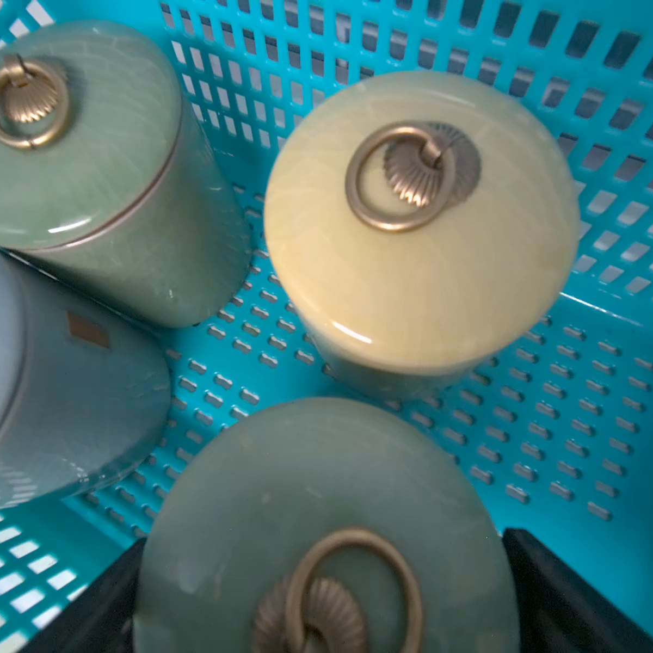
**Question:** If the teal basket at pixel (642, 436) were picked up and set down at the pale green tea canister at pixel (84, 178), which way would it have moved across the image: left or right?
**Answer:** Left.

**Question:** If the teal basket at pixel (642, 436) stays put, does the pale green tea canister at pixel (84, 178) need a nudge closer to the camera or farther from the camera to meet it?
**Answer:** Farther.

